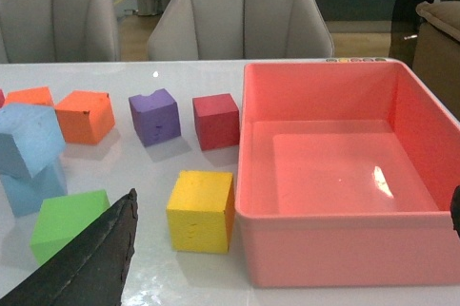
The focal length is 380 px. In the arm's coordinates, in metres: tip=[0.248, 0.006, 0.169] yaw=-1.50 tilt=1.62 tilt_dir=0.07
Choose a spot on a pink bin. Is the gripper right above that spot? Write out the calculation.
Pink bin: pixel (362, 236)
Spot straight below the gripper: below the image
Error right in the image ≈ 0.082 m
Error up in the image ≈ 0.156 m
Image right, in the arm's axes = (cos(yaw), sin(yaw)) = (cos(-1.50), sin(-1.50)) = (0.071, -0.997)
Image up, in the arm's axes = (-sin(yaw), cos(yaw)) = (0.997, 0.071)
Move = error right · image right + error up · image up = 0.082 · (0.071, -0.997) + 0.156 · (0.997, 0.071) = (0.161, -0.071) m
Goal = tip + move = (0.248, 0.006) + (0.161, -0.071) = (0.409, -0.065) m
Length of the move = √(0.161² + (-0.071)²) = 0.176 m
Lined up (within 0.02 m)? 0.176 ≥ 0.02, so no
